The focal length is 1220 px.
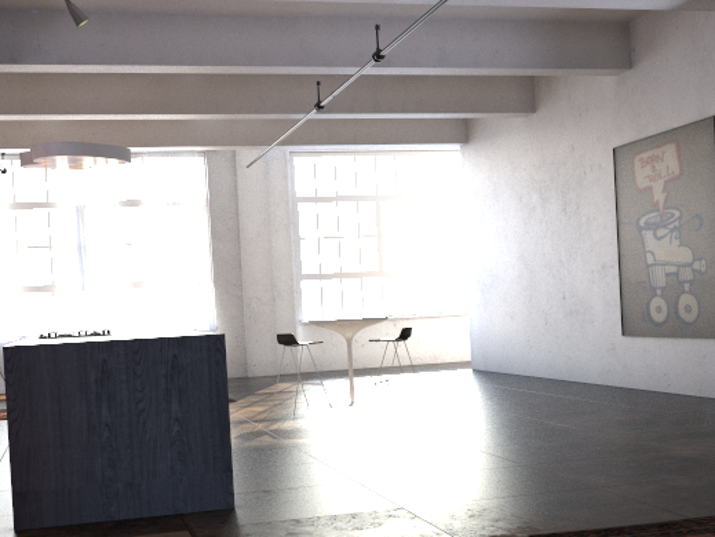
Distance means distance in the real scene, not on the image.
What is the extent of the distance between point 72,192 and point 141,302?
2056 mm

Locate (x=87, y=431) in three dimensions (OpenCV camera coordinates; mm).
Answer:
(-1423, 869, 6577)

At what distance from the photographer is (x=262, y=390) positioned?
16727 mm

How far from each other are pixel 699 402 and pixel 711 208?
1.87m

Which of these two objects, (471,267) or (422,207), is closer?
(471,267)

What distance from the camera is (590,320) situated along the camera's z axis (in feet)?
47.2

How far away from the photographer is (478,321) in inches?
728

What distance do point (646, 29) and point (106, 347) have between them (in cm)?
801

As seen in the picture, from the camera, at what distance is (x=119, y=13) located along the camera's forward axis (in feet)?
39.1

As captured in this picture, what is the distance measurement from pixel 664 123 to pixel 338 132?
6.80 meters

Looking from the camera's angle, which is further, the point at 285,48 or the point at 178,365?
the point at 285,48

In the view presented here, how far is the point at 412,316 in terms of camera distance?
21.3m

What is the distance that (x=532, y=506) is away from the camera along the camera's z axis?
6.15 metres

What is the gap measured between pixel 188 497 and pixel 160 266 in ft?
45.4

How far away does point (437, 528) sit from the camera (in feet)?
18.8

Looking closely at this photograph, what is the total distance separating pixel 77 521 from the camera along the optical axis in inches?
258

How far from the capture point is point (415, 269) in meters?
21.5

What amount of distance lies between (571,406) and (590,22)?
13.9 feet

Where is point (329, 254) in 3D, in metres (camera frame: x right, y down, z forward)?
(-0.46, -0.24, 21.21)

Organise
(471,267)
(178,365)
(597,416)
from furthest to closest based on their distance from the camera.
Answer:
1. (471,267)
2. (597,416)
3. (178,365)

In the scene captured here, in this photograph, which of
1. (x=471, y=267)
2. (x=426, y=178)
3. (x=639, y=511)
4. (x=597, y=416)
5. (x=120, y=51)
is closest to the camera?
(x=639, y=511)

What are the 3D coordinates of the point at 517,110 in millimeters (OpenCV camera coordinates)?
(2074, -2044, 15828)

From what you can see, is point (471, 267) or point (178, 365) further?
point (471, 267)
